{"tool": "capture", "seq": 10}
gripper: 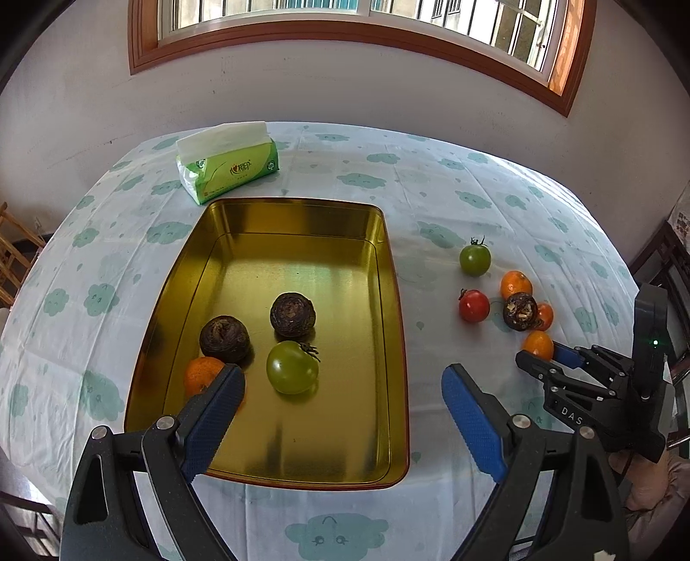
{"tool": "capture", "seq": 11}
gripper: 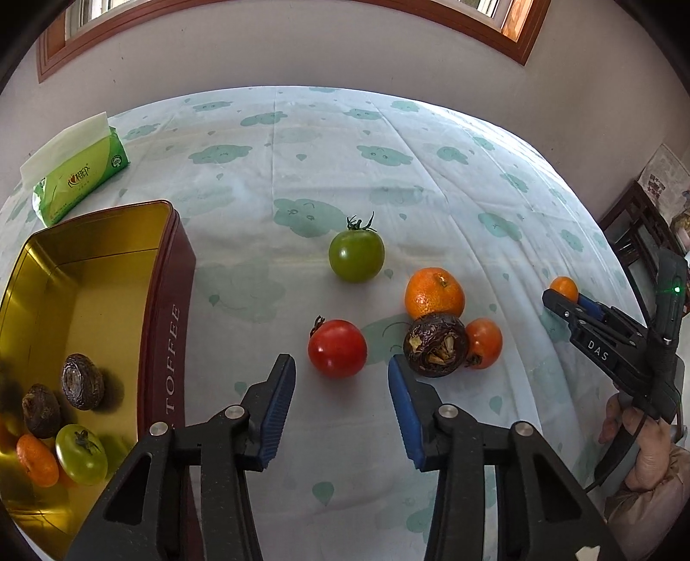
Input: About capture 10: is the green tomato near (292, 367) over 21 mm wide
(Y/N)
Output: Y
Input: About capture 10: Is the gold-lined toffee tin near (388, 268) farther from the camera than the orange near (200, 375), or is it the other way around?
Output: I'd go with the gold-lined toffee tin.
